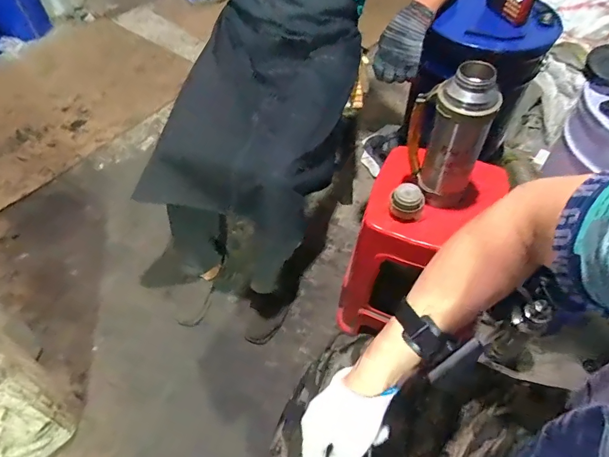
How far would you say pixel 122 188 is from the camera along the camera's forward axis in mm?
1710

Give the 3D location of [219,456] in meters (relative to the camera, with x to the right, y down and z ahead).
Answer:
(-0.222, 0.594, 1.068)

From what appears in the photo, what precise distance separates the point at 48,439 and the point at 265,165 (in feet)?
2.776

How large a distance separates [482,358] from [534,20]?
868 mm

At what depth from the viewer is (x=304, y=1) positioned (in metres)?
0.958

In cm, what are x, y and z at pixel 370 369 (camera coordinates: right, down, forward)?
(7.2, 15.4, 44.8)

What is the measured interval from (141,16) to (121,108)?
788 millimetres

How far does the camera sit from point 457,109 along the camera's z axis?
713 millimetres

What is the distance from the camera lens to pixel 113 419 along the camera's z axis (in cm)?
108.9

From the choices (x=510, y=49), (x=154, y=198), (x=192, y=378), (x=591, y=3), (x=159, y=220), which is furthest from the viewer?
(x=591, y=3)

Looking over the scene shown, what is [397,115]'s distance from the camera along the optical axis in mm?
1886

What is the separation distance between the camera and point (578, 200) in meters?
0.335

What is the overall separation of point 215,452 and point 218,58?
3.309 feet

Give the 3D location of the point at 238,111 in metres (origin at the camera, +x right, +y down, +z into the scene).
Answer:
(-0.172, -0.305, 1.067)

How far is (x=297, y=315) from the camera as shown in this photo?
1263 mm

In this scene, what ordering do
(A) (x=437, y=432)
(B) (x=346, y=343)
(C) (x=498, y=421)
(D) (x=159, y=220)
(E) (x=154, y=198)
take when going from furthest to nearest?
(D) (x=159, y=220), (E) (x=154, y=198), (B) (x=346, y=343), (A) (x=437, y=432), (C) (x=498, y=421)

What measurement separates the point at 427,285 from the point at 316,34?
80.1 cm

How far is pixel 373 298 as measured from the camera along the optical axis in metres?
1.068

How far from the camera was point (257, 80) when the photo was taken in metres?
1.054

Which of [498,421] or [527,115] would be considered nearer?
[498,421]

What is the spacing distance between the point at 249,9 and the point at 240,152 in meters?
0.343

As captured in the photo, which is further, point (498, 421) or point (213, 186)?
point (213, 186)

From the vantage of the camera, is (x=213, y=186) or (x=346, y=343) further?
(x=213, y=186)
